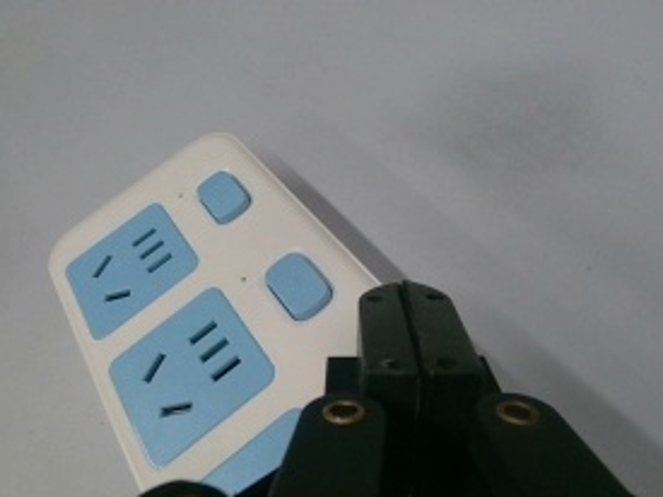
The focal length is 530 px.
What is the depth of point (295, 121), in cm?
20.6
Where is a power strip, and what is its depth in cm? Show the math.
Pixel: (210, 283)
Endpoints: (101, 399), (331, 235)
Size in pixels = sqrt((331 - 101)^2 + (399 - 235)^2) = 282 px
Physical size ≈ 6.9 cm
Depth = focal length * physical size / size in pixels = 530 * 6.9 / 282 = 13.0 cm
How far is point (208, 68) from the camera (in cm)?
24.4
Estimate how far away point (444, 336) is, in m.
0.085
